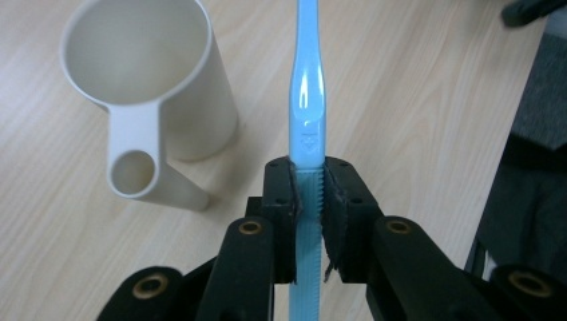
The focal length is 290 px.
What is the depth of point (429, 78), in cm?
24.2
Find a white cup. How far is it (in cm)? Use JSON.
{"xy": [142, 63], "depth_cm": 18.7}
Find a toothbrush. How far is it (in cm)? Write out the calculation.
Location: (308, 113)
Edge pixels: (292, 160), (324, 160)
Size in pixels = 324 - 292 = 32 px
True size ≈ 1.1 cm
Depth = focal length · true size / size in pixels = 290 · 1.1 / 32 = 10.0 cm
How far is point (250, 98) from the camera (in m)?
0.240
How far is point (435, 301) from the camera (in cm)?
4.9
